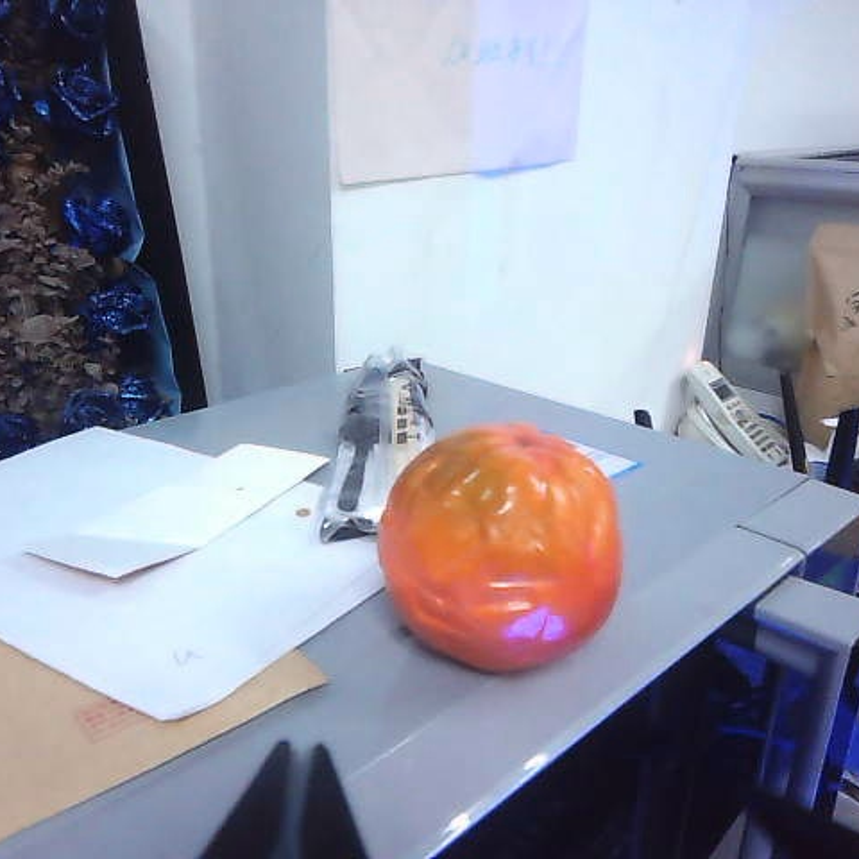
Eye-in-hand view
Operator: A robot ignoring depth compares the image sizes of the wrapped packet seen at (x=374, y=439) and the orange seen at (x=500, y=546). Would it underestimate or overestimate the true size of the wrapped packet seen at (x=374, y=439) relative to the orange seen at (x=500, y=546)?
Robot: underestimate
Operator: At a constant speed, which of the wrapped packet seen at (x=374, y=439) or the orange seen at (x=500, y=546) would the camera reach sooner if heading straight for it?
Robot: the orange
